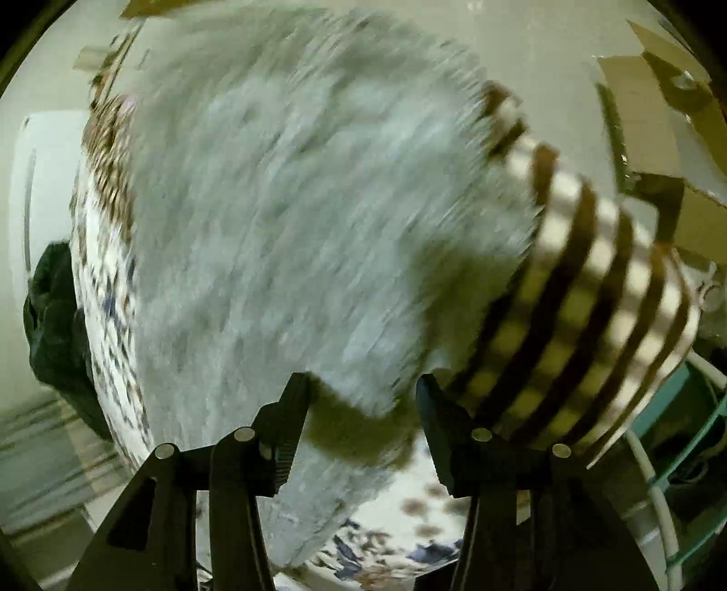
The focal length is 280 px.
point (309,267)/point (384,191) farther from lens ... point (309,267)
camera-to-point (329,380) distance ... 13.7 centimeters
camera proximity point (331,449) vs point (386,225) ... point (386,225)
distance between point (309,267) and point (386,225) ... 4.2 centimeters
point (330,230) observed depth ... 12.2 centimeters
point (327,103) depth ... 11.0 centimeters
